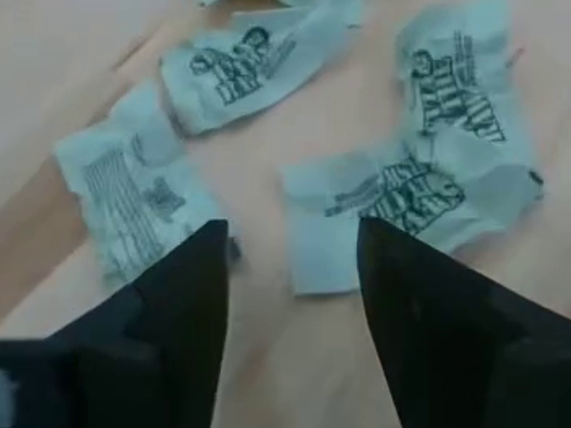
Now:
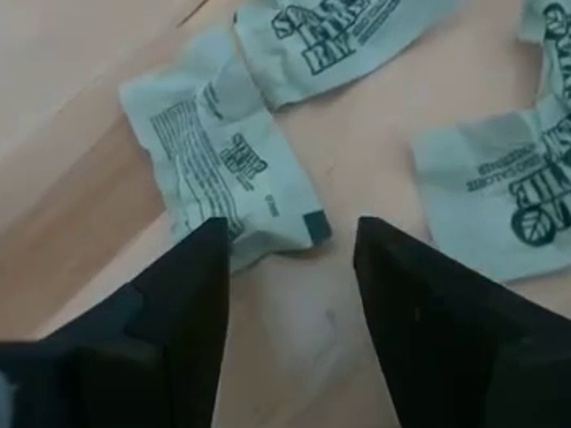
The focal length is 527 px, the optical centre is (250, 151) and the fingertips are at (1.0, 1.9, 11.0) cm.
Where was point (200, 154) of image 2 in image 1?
[125, 195]
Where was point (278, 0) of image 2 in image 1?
[196, 45]
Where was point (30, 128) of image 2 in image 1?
out of view
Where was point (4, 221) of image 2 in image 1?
out of view
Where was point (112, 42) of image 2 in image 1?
[49, 93]
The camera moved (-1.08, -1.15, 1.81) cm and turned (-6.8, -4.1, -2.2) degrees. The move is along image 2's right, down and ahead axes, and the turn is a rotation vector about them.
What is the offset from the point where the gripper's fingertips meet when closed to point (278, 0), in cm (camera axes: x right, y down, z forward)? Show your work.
Match in image 1: (196, 45)
Lens distortion: small
Corrected for the turn = (196, 45) rotated by (6.8, 4.1, 2.2) degrees = (238, -23)
Parallax in x = 238 - 278 = -40 px
Pixels from centre = 238 - 250 = -12 px
Depth = (focal length * move right - pixels from centre * move ahead) / parallax = (527 * (-1.08) - (-12) * 1.81) / (-40) = (-569.16 - (-21.72)) / (-40) = -547.44 / (-40) = 13.7 cm
Right of the camera = (x - centre x) * depth / focal length = (278 - 250) * 13.7 / 527 = 0.7 cm
Down from the camera = (y - centre y) * depth / focal length = (0 - 151) * 13.7 / 527 = -3.9 cm
From the fingertips = (right, down, depth) - fingertips = (0.7, -3.9, 13.7) - (1.0, 1.9, 11.0) = (-0.3, -5.8, 2.7) cm
Between the fingers? no
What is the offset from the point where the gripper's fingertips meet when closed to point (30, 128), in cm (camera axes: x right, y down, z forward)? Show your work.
Match in image 1: out of view, so can't triangulate
Depth ~ 14.0 cm
Right of the camera = (x - centre x) * depth / focal length = (30 - 250) * 14.0 / 527 = -5.8 cm
Down from the camera = (y - centre y) * depth / focal length = (128 - 151) * 14.0 / 527 = -0.6 cm
From the fingertips = (right, down, depth) - fingertips = (-5.8, -0.6, 14.0) - (1.0, 1.9, 11.0) = (-6.8, -2.5, 3.0) cm
Between the fingers? no
